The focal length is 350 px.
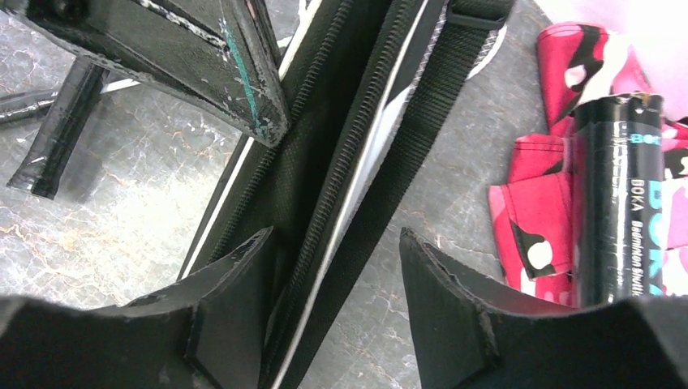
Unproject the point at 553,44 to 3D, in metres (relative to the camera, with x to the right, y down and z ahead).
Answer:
(0.235, -0.169, 0.386)

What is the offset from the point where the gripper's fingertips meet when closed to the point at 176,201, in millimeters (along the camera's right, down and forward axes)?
(-157, -11, 185)

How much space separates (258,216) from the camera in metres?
0.139

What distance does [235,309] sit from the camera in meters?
0.088

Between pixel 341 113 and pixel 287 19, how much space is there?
11.78 inches

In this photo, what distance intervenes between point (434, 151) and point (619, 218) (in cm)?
17.4

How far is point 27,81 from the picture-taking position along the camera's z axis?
1.079 feet

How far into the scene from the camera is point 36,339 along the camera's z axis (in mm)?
36

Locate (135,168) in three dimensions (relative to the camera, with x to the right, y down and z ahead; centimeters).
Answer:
(-19.7, -2.6, 33.3)

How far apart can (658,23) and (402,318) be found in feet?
1.364

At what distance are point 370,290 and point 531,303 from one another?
289 mm

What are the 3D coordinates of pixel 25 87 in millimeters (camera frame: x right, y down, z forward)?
(-299, -103, 328)

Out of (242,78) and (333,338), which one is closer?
(242,78)

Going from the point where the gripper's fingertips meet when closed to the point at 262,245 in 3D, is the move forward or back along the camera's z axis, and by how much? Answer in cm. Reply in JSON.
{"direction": "back", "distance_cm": 2.9}

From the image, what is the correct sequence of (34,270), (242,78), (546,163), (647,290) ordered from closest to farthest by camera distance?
(242,78) < (647,290) < (34,270) < (546,163)

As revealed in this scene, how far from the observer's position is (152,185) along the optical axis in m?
0.333

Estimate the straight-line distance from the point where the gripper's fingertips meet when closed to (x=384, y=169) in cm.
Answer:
3.4

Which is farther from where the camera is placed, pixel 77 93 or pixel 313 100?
pixel 77 93

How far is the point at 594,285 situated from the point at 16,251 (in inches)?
20.36

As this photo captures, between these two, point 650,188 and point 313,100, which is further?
point 650,188

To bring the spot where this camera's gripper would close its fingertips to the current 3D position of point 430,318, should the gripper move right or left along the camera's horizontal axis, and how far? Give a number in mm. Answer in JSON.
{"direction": "right", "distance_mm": 26}

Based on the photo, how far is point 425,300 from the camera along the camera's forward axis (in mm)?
104

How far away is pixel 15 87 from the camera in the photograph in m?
0.327

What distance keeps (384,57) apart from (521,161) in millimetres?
307

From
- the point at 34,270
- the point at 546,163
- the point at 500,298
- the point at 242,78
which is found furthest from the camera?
the point at 546,163

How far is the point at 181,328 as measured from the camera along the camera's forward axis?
60 mm

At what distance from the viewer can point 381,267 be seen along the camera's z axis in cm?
35.5
